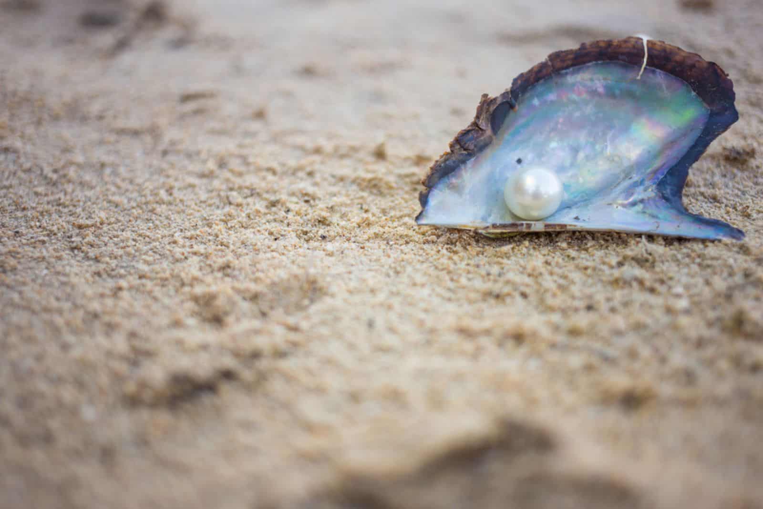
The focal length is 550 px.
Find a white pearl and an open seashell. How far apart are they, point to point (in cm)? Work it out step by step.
White pearl: pixel (533, 193), depth ≈ 11.1 cm
Open seashell: pixel (587, 145), depth ≈ 12.4 cm
Offset in the image plane ≈ 2.0 cm
Depth offset = 12.4 - 11.1 = 1.3 cm
Straight-line distance = sqrt(offset in the image plane^2 + depth offset^2) = sqrt(2.0^2 + 1.3^2) = 2.4 cm
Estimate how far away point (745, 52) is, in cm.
16.8
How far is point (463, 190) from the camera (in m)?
0.12
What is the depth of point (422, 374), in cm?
8.7
